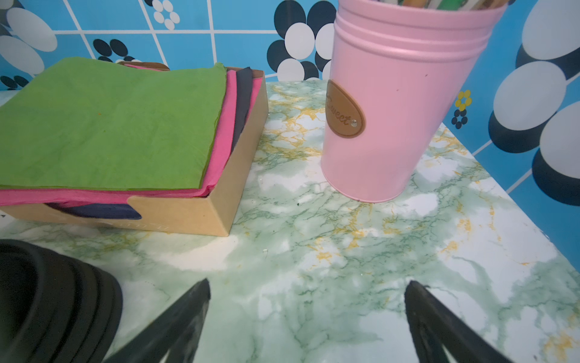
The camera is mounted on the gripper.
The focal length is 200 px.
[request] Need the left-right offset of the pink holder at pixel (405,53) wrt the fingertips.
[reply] About 2.3 in to the right, I think.
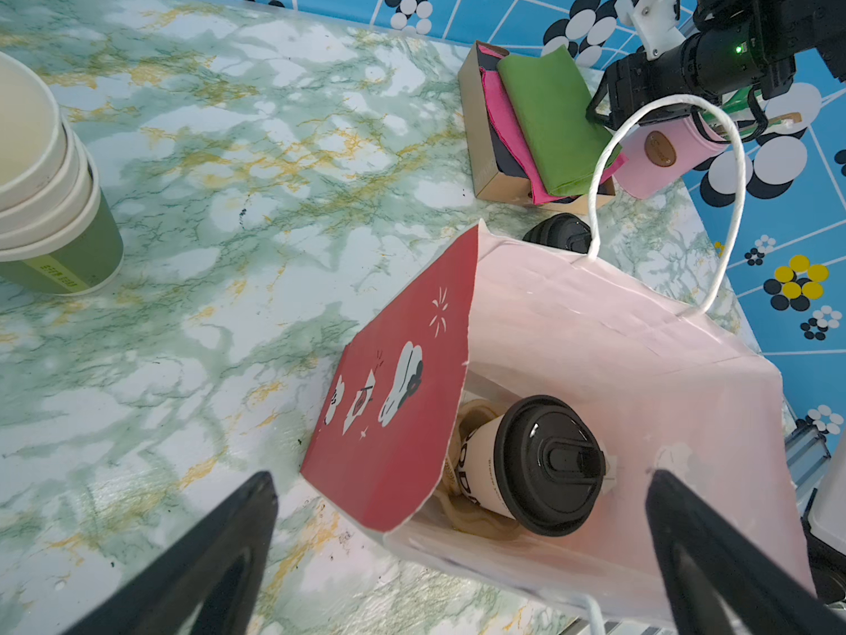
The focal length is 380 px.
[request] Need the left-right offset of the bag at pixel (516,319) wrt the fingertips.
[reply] About 1.7 in to the right, I think.
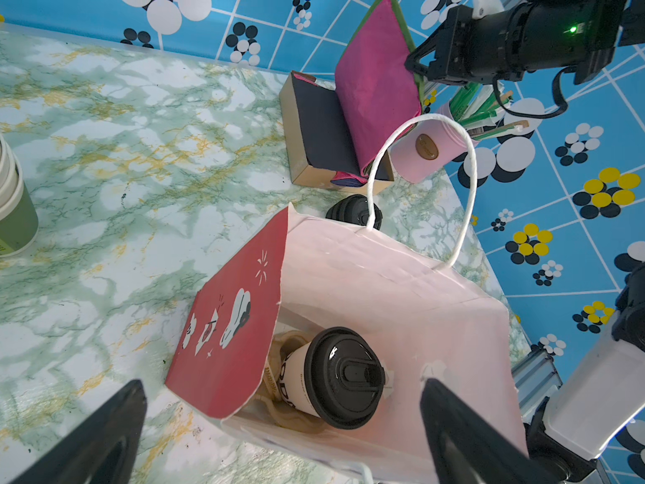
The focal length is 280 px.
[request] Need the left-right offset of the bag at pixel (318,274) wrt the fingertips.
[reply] About 1.5 in to the right, I think.
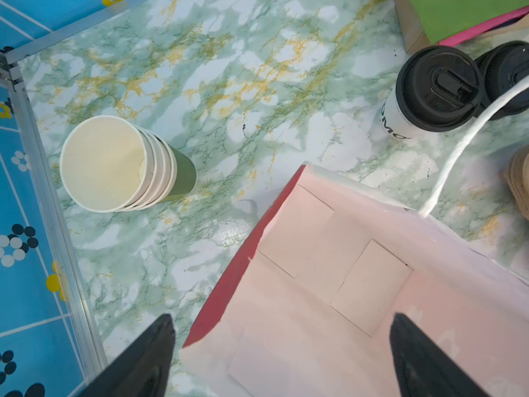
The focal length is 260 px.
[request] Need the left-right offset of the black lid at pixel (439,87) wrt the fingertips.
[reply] About 6.7 in to the right, I think.
